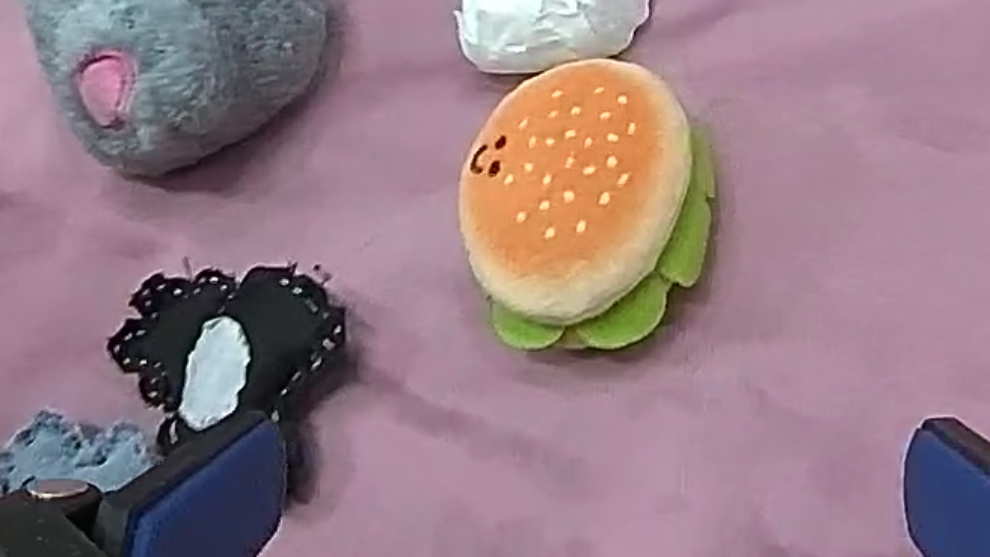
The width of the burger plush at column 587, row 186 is 0.052 m.
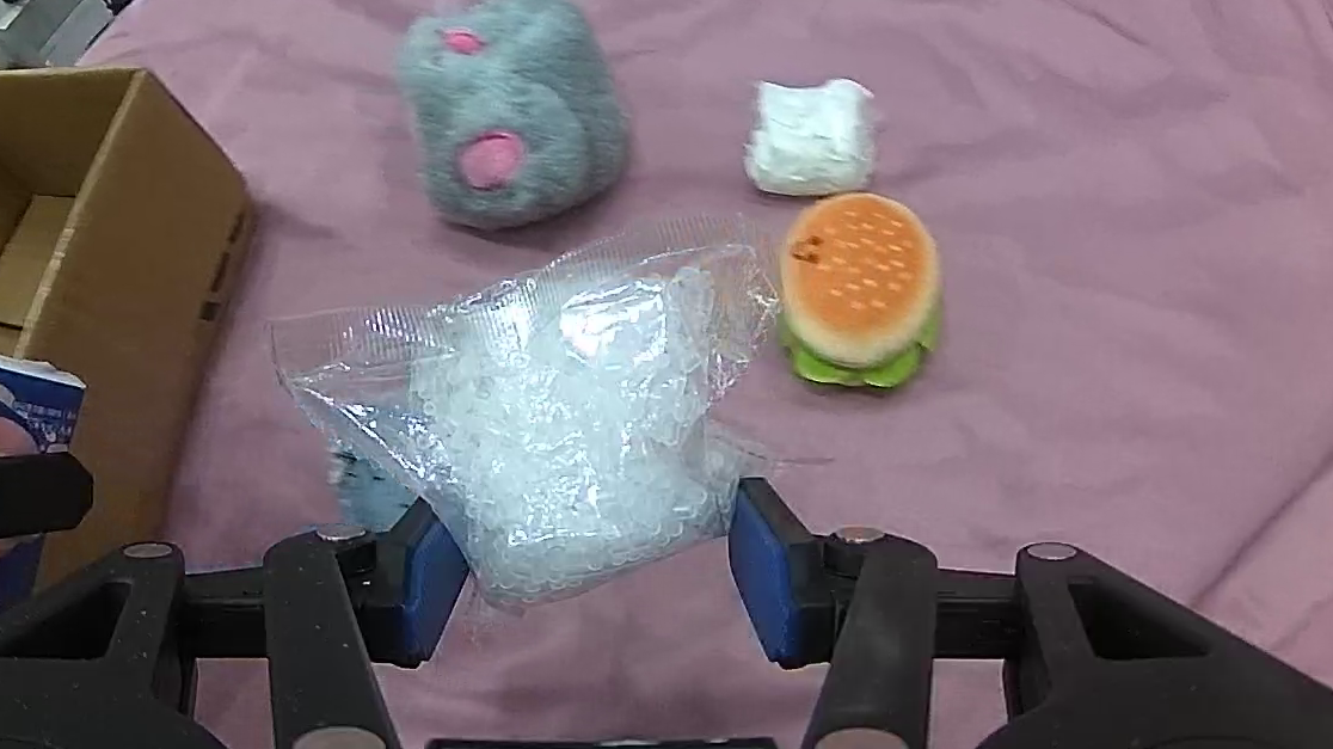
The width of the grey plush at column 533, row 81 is 0.072 m.
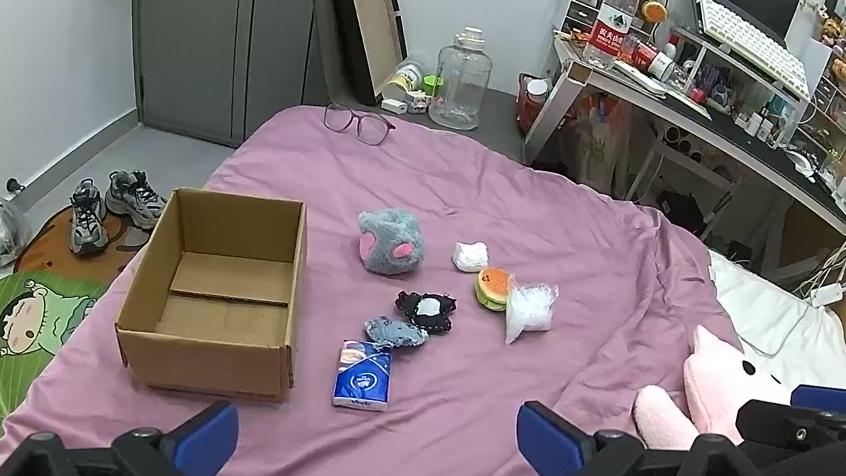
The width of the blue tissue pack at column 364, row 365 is 0.050 m.
